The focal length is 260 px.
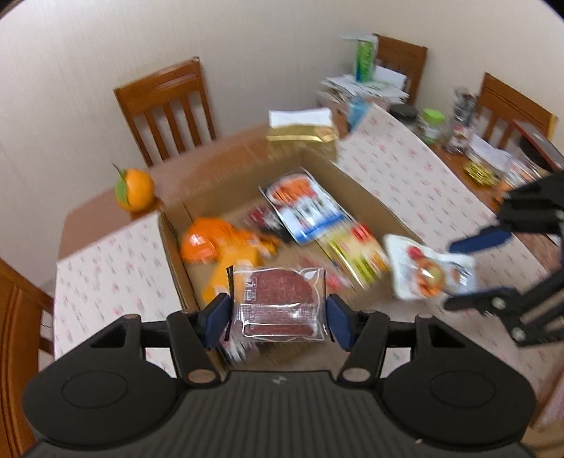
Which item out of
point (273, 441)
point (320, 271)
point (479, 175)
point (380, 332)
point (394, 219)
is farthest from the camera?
point (479, 175)

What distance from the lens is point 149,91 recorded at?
87.6cm

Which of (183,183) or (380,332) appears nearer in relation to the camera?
(380,332)

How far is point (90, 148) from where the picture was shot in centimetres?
93.8

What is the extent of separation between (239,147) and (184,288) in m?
0.393

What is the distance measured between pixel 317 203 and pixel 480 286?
0.271 meters

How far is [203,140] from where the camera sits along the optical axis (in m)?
1.158

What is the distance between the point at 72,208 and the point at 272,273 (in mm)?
1411

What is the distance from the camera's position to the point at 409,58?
3.308 feet

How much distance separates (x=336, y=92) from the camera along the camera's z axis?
3.729 feet

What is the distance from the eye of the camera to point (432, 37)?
0.833 meters

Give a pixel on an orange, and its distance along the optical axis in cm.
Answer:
[134,189], 42.1 cm

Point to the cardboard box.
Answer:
(176, 254)

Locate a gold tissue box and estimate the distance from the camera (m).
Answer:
[301,132], 0.465 m

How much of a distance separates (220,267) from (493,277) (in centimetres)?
39.2

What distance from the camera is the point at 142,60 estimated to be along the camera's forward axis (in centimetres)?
81.6

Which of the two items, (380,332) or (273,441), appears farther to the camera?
(380,332)

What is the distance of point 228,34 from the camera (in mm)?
910

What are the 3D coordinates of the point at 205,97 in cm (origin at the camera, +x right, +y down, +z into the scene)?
(-32.3, -61.7, 101.2)

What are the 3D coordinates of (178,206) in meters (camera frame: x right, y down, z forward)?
(-0.145, -0.043, 0.358)
